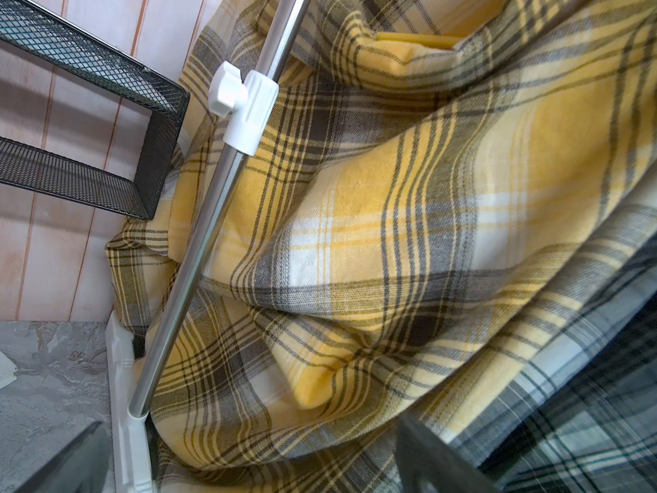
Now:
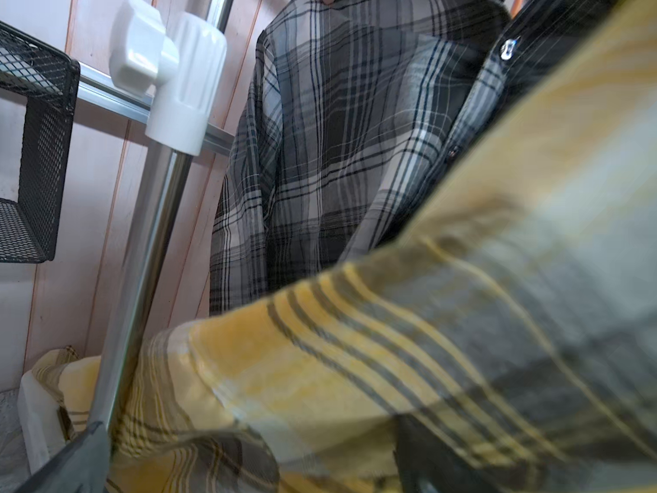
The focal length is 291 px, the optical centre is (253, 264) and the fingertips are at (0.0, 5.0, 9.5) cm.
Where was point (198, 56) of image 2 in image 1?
[259, 96]
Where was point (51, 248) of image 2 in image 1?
[153, 210]
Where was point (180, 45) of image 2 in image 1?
[249, 89]
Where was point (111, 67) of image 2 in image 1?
[209, 101]
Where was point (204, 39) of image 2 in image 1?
[263, 86]
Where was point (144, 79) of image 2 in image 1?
[225, 108]
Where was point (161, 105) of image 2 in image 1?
[232, 123]
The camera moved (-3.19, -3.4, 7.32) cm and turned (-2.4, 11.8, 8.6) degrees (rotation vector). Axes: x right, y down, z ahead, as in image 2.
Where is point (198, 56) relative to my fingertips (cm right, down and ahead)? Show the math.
Match in image 1: (259, 96)
Lens distortion: small, but non-square pixels can throw off triangulation
Depth ≈ 12.6 cm
Right of the camera ≈ -2.4 cm
Down from the camera ≈ -8.5 cm
Offset = (right, down, depth) − fingertips = (-2.4, -8.5, 12.6) − (0.0, 5.0, 9.5) = (-2.4, -13.5, 3.1) cm
Between the fingers? no
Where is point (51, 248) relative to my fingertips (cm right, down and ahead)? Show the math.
Match in image 1: (153, 210)
Lens distortion: small, but non-square pixels can throw off triangulation
Depth ≈ 21.4 cm
Right of the camera = (x − centre x) × depth / focal length = (51 − 253) × 21.4 / 291 = -14.9 cm
Down from the camera = (y − centre y) × depth / focal length = (248 − 264) × 21.4 / 291 = -1.2 cm
Offset = (right, down, depth) − fingertips = (-14.9, -1.2, 21.4) − (0.0, 5.0, 9.5) = (-14.9, -6.2, 11.9) cm
Between the fingers? no
